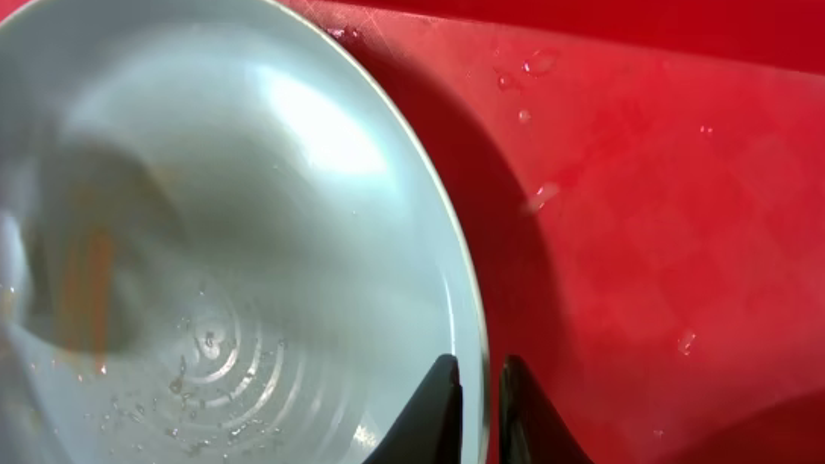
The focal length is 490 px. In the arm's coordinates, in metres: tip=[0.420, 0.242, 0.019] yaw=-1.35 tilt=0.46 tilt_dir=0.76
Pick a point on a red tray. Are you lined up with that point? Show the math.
Red tray: pixel (684, 108)
Where the gripper would land: (493, 354)
Gap right in the picture ≈ 0.040 m
Gap up in the picture ≈ 0.054 m
Picture right, in the arm's axes = (cos(yaw), sin(yaw)) = (cos(-1.35), sin(-1.35)) = (0.219, -0.976)
Picture up, in the arm's axes = (-sin(yaw), cos(yaw)) = (0.976, 0.219)
Move = gap right * picture right + gap up * picture up = 0.040 * (0.219, -0.976) + 0.054 * (0.976, 0.219) = (0.061, -0.027) m
Target = tip + move = (0.420, 0.242) + (0.061, -0.027) = (0.481, 0.215) m
Distance to move = sqrt(0.061^2 + (-0.027)^2) = 0.067 m
Lined up (within 0.02 m)? 0.067 >= 0.02, so no
